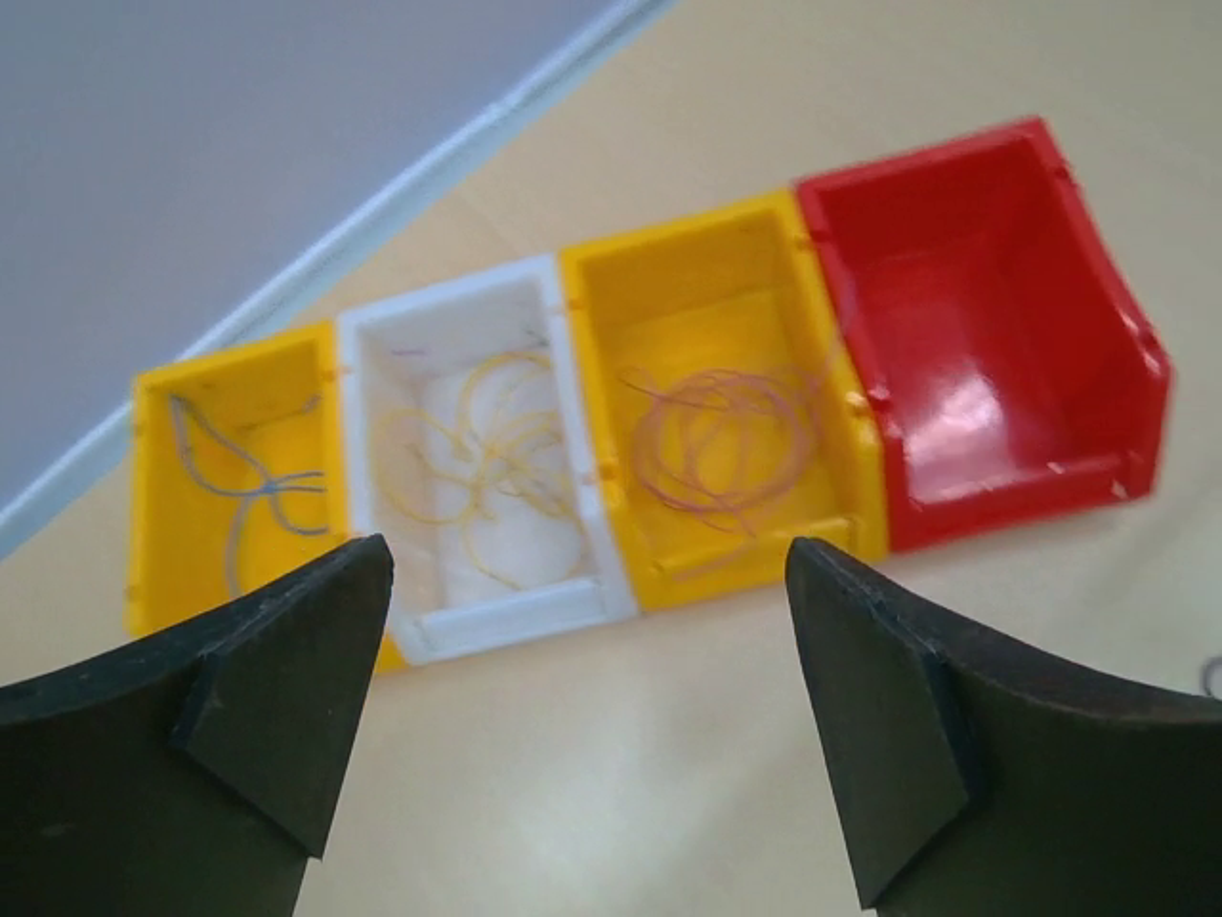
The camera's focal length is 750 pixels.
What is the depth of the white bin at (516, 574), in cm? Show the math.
Real span: about 18.2 cm
Edge pixels: (429, 289), (511, 643)
Apparent span = sqrt((511 - 429)^2 + (643 - 289)^2) = 363 px
Depth = focal length * real span / apparent span = 750 * 18.2 / 363 = 37.6 cm
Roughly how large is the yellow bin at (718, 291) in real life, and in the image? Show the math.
Real span: about 18.0 cm
Edge pixels: (674, 222), (771, 581)
Apparent span = sqrt((771 - 674)^2 + (581 - 222)^2) = 372 px
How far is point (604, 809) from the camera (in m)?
0.36
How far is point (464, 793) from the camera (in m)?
0.38
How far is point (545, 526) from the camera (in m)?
0.41
